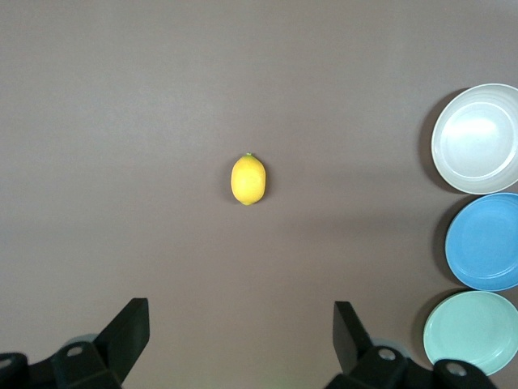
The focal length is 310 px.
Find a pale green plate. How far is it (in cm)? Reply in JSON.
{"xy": [473, 332], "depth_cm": 64.4}
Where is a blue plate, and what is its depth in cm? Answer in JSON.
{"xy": [486, 241], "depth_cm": 61.6}
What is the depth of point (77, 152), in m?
0.594
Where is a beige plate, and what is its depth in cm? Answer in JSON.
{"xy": [478, 138], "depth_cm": 57.8}
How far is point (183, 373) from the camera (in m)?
0.679
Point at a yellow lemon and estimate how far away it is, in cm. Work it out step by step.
Pixel: (247, 179)
Opposite edges: (246, 205), (251, 153)
Size in the image = sqrt((251 - 246)**2 + (205 - 153)**2) = 52 px
Real size ~ 9.3 cm
Distance from the camera = focal length * real size / size in the image = 310 * 9.3 / 52 = 55.4 cm
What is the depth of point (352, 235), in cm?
62.1
